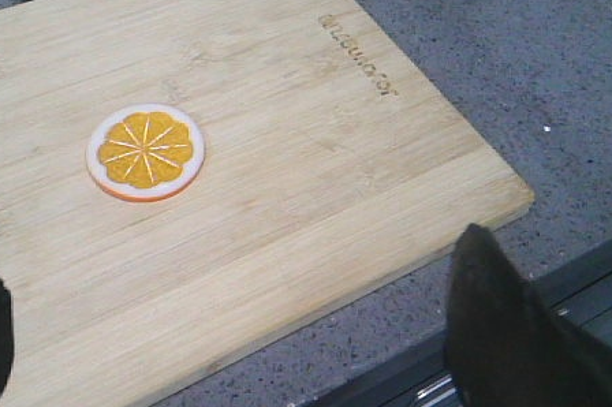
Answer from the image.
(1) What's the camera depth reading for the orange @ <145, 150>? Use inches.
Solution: Along the camera's viewing axis, the orange @ <145, 150> is 12.9 inches out.
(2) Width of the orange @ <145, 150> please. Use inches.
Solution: Width-wise, the orange @ <145, 150> comes in at 2.2 inches.
